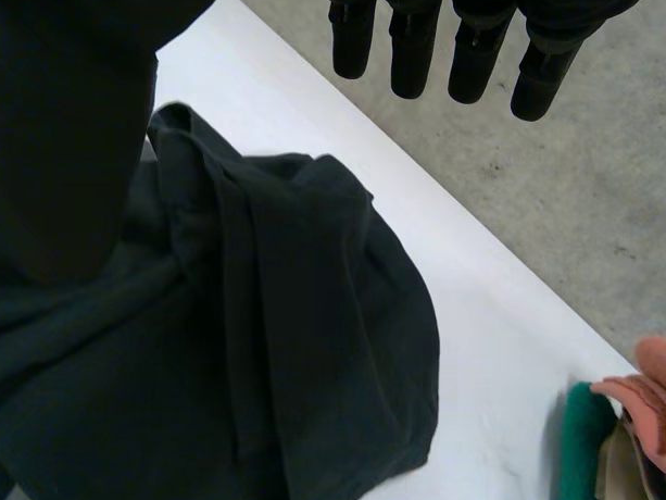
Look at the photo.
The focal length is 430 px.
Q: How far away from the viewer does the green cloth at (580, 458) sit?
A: ~33.8 cm
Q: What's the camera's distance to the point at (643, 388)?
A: ~30.4 cm
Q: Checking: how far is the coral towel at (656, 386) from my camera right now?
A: ~30.4 cm
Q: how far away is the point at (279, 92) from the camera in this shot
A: ~58.6 cm
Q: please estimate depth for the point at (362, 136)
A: ~63.9 cm
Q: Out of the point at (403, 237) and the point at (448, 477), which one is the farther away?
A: the point at (403, 237)
